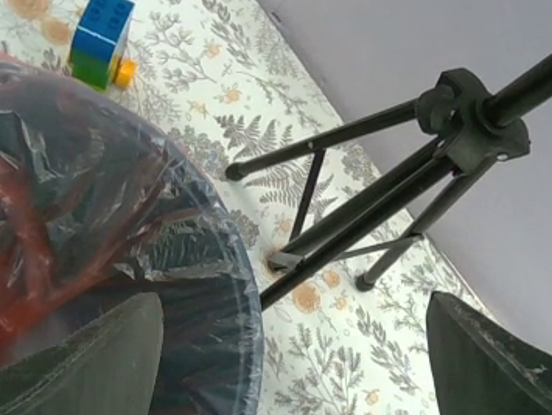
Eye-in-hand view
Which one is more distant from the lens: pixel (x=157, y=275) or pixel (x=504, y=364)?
pixel (x=157, y=275)
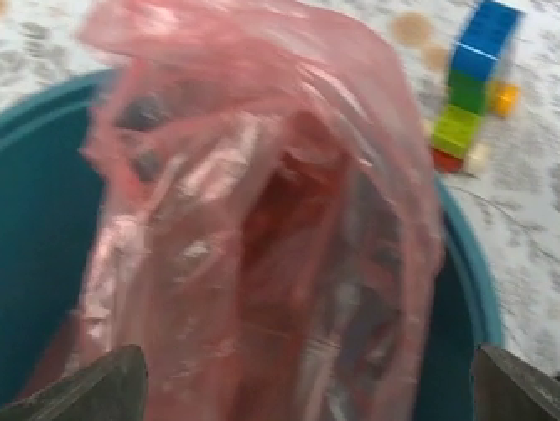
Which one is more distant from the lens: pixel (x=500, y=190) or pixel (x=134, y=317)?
pixel (x=500, y=190)
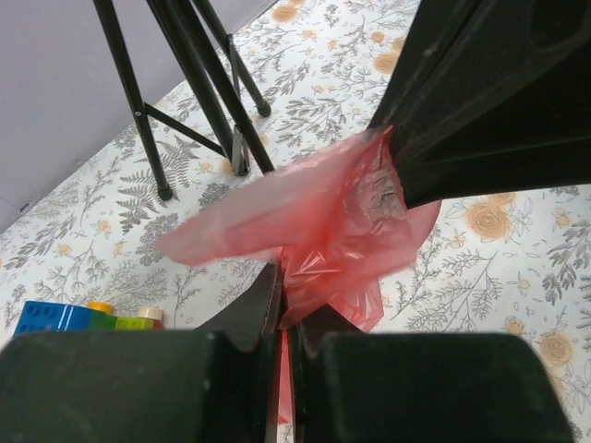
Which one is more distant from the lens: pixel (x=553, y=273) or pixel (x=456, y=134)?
pixel (x=553, y=273)
